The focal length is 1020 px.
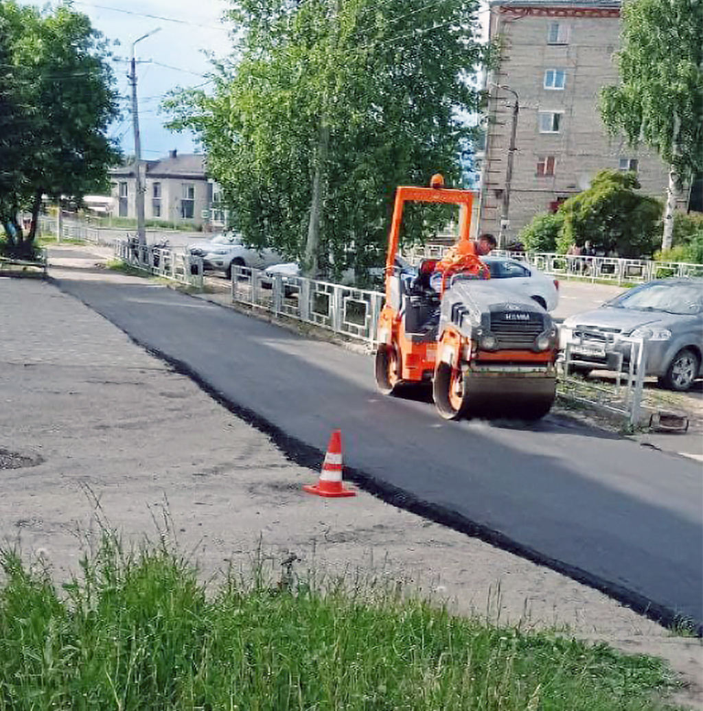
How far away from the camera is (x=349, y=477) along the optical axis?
28.6ft

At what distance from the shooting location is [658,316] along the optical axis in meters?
15.2

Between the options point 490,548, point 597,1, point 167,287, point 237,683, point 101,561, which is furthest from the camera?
point 597,1

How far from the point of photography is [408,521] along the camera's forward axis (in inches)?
293

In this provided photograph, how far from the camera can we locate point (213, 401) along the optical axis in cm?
1201

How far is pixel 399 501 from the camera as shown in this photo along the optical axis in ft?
26.2

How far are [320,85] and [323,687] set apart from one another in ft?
62.6

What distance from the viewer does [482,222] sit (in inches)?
2306

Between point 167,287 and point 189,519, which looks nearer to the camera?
point 189,519

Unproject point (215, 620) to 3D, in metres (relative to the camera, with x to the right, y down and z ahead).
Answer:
(-0.56, 1.09, 4.21)

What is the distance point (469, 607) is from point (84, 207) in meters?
35.4

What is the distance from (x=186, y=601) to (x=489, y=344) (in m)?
7.09

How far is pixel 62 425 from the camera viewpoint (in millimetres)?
10133

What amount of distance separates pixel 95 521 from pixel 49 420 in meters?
3.76

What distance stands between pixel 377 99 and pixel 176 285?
37.0 feet

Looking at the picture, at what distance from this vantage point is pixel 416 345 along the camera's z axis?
12391 mm

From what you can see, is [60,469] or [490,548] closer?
[490,548]

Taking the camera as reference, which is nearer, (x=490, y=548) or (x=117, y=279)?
(x=490, y=548)

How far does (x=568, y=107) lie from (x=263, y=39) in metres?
38.4

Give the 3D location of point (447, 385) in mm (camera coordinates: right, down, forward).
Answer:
(1103, 341, 11711)

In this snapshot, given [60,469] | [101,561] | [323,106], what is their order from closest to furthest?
[101,561]
[60,469]
[323,106]

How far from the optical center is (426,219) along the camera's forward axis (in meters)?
23.5

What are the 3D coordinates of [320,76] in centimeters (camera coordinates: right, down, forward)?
(-65, -584, 2144)
